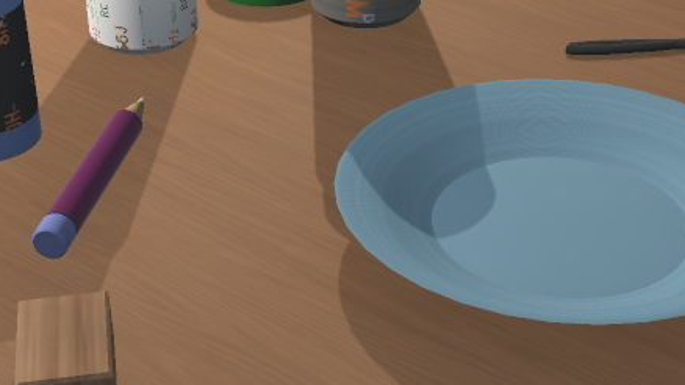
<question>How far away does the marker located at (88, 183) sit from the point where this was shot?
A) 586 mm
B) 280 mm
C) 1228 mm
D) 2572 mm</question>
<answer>A)</answer>
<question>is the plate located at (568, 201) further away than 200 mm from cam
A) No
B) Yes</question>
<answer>B)</answer>
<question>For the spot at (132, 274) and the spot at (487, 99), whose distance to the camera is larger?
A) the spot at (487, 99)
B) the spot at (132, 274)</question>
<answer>A)</answer>
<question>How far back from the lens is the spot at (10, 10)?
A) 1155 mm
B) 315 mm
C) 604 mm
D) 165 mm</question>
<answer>C)</answer>
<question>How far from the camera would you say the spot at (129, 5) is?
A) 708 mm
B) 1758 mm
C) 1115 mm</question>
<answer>A)</answer>
